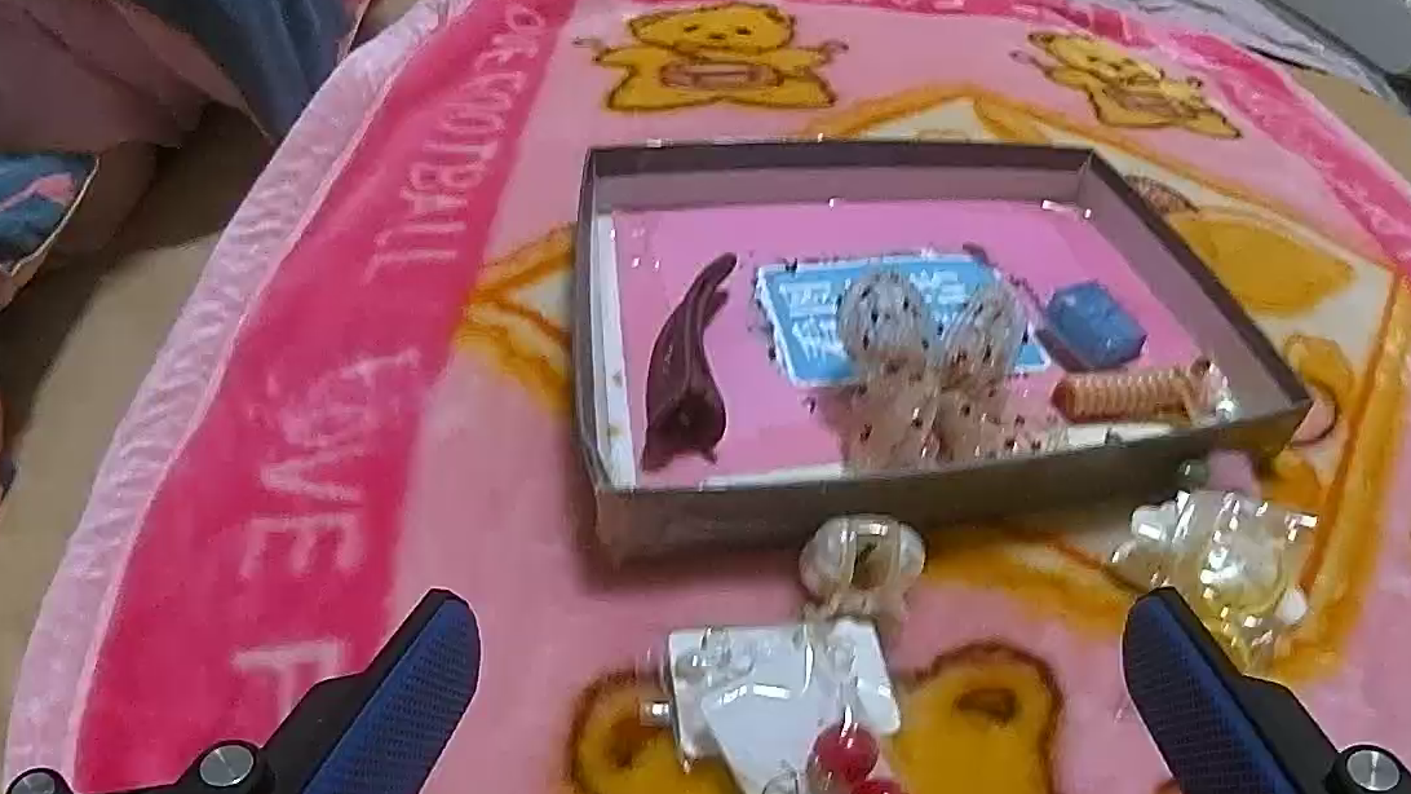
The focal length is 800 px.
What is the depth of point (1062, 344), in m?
0.365
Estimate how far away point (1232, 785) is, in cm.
7.5
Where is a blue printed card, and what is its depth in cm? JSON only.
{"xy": [812, 323], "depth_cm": 35.5}
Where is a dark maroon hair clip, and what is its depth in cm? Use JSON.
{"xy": [685, 369], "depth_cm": 28.5}
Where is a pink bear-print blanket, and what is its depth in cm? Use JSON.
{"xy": [308, 388], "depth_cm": 30.2}
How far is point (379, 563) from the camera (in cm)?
24.4
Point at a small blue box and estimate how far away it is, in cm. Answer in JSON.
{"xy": [1096, 320], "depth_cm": 34.2}
